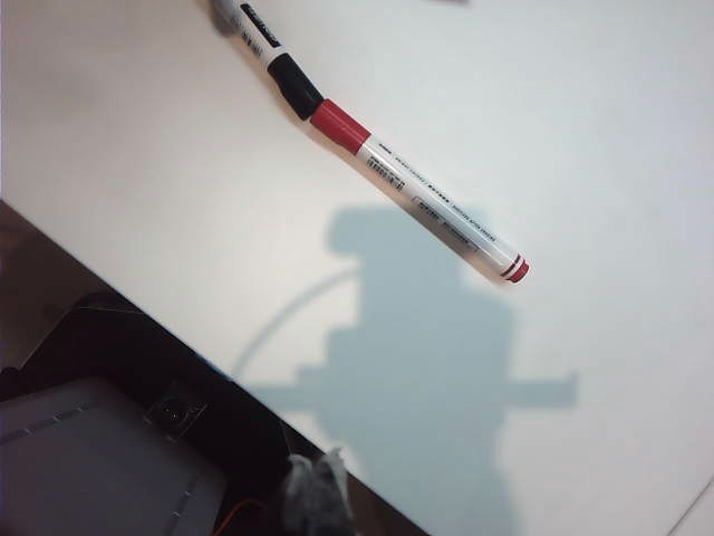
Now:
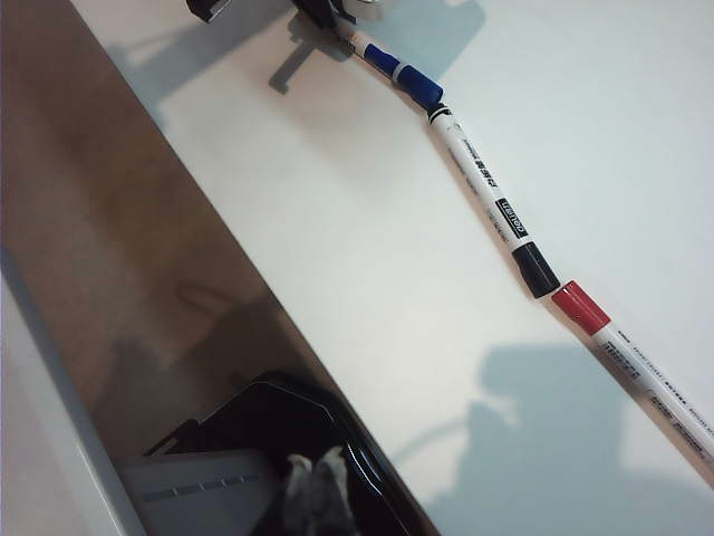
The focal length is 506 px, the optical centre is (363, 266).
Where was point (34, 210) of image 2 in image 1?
out of view
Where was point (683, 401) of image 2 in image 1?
[446, 200]
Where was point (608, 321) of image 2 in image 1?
[368, 135]
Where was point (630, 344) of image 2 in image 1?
[392, 155]
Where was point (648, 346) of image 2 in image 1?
[411, 155]
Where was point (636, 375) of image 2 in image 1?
[402, 185]
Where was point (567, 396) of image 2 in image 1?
[344, 224]
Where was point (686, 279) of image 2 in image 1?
[437, 78]
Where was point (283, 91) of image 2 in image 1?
out of view
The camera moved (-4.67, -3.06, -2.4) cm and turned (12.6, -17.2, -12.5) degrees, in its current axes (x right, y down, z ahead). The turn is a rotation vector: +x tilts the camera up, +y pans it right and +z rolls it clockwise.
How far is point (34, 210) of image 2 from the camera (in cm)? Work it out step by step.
Same point in image 1: out of view, so can't triangulate
Depth ~ 148.4 cm
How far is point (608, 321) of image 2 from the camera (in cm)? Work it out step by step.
Same point in image 1: (368, 135)
Lens distortion: small
Corrected for the turn = (368, 135) rotated by (-12.6, 17.2, 12.5) degrees = (539, 266)
Parallax in x = 539 - 608 = -69 px
Pixels from centre = 539 - 363 = 176 px
Depth = (focal length * move right - pixels from centre * move ahead) / parallax = (506 * (-4.67) - 176 * (-2.4)) / (-69) = (-2363.02 - (-422.4)) / (-69) = -1940.62 / (-69) = 28.1 cm
